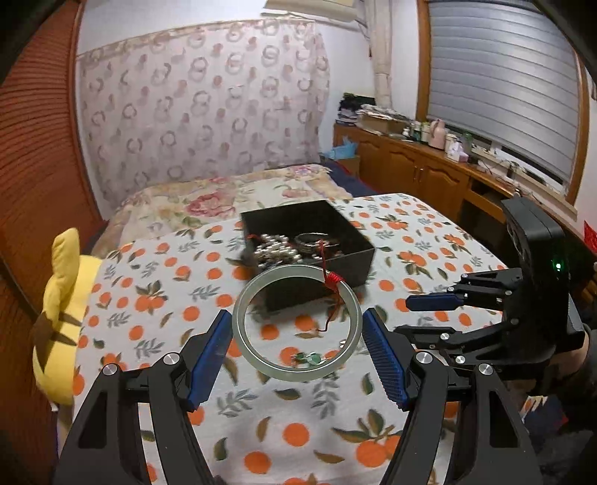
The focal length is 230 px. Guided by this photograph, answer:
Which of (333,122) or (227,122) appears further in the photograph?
(333,122)

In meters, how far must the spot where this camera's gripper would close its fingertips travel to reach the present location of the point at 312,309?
0.120

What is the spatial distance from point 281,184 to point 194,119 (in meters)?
1.121

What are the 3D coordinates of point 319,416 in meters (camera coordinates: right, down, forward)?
(0.018, 0.135, 0.155)

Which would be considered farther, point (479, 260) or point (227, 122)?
point (227, 122)

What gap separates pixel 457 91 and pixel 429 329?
2.059 meters

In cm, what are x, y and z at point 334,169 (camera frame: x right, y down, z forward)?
(24.0, -56.0, 143.7)

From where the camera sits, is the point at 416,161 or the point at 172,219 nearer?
the point at 172,219

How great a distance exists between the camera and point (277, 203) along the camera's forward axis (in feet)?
3.570

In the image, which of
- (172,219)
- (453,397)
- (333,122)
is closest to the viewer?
(453,397)

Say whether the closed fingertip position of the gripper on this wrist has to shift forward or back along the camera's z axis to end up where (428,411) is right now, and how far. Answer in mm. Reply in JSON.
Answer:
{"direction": "back", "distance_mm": 85}

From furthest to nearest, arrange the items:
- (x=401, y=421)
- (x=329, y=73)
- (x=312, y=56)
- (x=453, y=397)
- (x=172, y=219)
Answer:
(x=329, y=73) → (x=312, y=56) → (x=172, y=219) → (x=401, y=421) → (x=453, y=397)

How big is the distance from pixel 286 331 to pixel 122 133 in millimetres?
2149

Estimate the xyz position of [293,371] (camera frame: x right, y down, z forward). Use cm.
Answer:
(-0.3, 6.1, 11.0)

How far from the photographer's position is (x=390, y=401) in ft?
0.529

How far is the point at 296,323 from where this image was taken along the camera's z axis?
9.11 inches

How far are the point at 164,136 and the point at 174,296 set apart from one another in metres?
1.931

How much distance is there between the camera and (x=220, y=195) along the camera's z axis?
114.8 cm

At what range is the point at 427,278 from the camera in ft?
0.943

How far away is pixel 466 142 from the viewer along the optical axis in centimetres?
119.9

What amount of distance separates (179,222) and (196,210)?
12.4 centimetres

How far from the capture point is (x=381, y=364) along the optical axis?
0.278 ft

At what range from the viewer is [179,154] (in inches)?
66.30

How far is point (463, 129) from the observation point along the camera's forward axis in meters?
1.276

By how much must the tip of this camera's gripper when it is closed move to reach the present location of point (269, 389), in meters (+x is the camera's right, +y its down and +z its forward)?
(-0.025, 0.083, 0.044)

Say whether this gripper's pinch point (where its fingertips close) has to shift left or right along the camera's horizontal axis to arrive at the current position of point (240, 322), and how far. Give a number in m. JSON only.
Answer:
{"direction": "left", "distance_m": 0.032}

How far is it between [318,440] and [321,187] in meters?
1.216
